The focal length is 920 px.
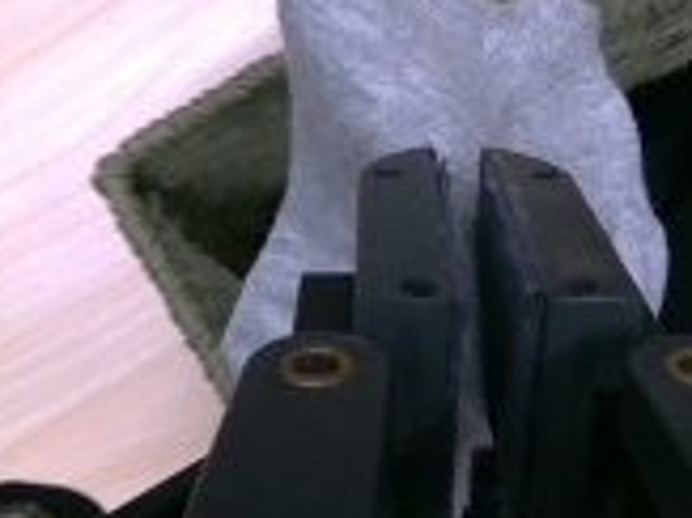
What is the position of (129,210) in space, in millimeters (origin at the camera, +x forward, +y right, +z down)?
(191, -44, -10)

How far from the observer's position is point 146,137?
19.3 cm

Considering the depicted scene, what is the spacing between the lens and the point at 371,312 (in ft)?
0.277

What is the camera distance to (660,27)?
294mm

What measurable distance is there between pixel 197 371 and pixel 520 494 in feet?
0.752

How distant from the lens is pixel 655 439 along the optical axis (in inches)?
2.77

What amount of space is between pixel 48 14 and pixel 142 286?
10.3cm

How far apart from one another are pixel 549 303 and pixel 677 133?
0.695 feet

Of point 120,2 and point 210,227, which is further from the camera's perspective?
point 120,2

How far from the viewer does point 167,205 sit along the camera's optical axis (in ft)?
0.687

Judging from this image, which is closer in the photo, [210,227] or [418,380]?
[418,380]

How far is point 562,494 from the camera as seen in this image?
0.289 feet

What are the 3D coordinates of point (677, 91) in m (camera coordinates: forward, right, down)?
(0.282, 0.104, -0.053)

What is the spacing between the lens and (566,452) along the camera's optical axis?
8.7 centimetres

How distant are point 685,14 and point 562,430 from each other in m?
0.246

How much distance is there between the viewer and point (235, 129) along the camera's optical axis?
207 millimetres

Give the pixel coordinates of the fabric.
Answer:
(430,82)
